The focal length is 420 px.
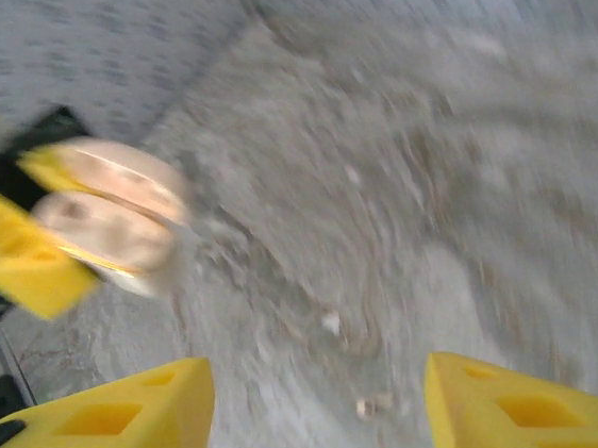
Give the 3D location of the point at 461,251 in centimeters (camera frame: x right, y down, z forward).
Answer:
(15.5, 2.6, 39.1)

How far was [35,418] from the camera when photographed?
0.221ft

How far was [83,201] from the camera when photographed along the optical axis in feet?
0.510

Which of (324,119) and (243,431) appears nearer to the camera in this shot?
(243,431)

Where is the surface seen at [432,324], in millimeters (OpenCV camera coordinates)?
(120, 90, 369)

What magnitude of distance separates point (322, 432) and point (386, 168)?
285 millimetres

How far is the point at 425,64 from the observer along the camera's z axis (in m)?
0.543

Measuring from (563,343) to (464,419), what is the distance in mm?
310

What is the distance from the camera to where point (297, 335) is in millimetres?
423

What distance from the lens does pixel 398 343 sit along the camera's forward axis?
1.229 feet

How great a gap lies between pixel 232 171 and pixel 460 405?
55.2cm

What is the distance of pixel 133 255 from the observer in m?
0.144

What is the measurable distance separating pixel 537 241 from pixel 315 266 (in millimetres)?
219

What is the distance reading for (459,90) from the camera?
49.4 cm

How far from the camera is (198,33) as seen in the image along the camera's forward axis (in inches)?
31.18

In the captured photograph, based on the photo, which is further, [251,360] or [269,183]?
[269,183]

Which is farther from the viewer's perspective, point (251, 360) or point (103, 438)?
point (251, 360)
